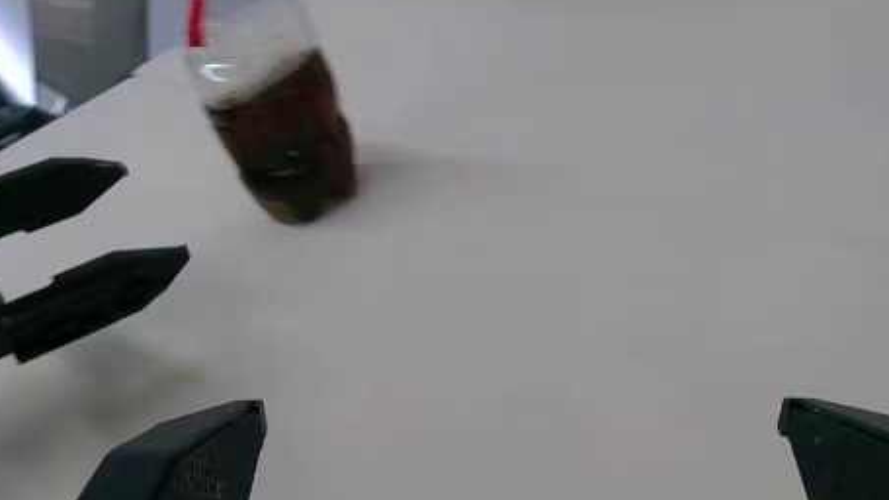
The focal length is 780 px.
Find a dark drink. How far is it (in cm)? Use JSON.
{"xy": [288, 131], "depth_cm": 38.3}
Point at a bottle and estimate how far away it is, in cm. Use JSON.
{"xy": [256, 63], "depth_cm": 36.3}
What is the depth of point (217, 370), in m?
0.348
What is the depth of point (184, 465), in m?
0.074
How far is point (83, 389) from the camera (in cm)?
36.3
